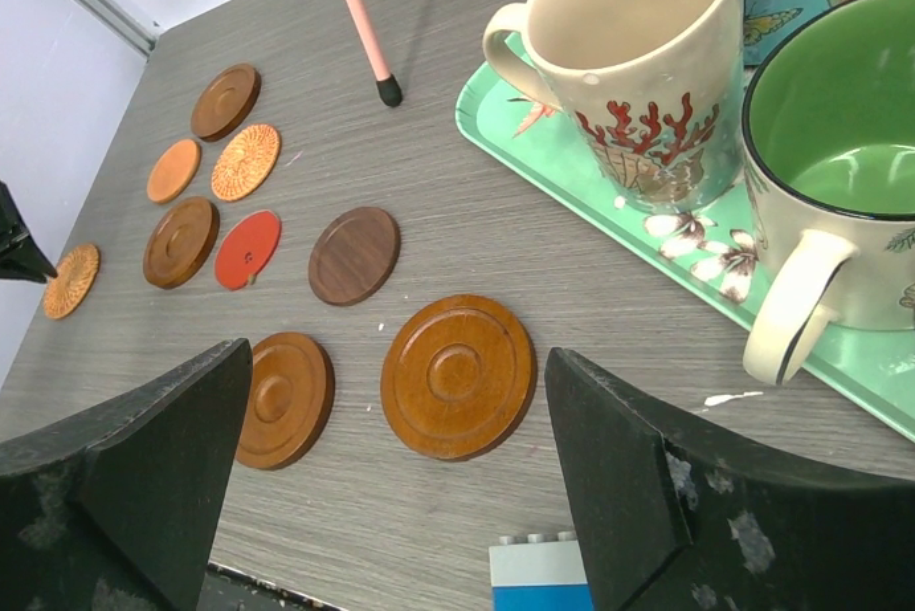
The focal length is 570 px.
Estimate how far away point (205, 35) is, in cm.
82.9
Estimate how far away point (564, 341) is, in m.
0.35
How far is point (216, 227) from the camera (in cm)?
60.4
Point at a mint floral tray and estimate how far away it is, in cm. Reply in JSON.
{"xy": [894, 378], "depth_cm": 25.6}
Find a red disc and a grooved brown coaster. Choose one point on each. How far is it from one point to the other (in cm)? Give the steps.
Red disc: at (246, 249), depth ~ 55.9 cm
Grooved brown coaster: at (356, 252), depth ~ 47.0 cm
Offset across the image ~ 11.5 cm
Depth offset = 55.9 - 47.0 = 8.9 cm
Total distance = sqrt(offset across the image**2 + depth offset**2) = sqrt(11.5**2 + 8.9**2) = 14.5 cm
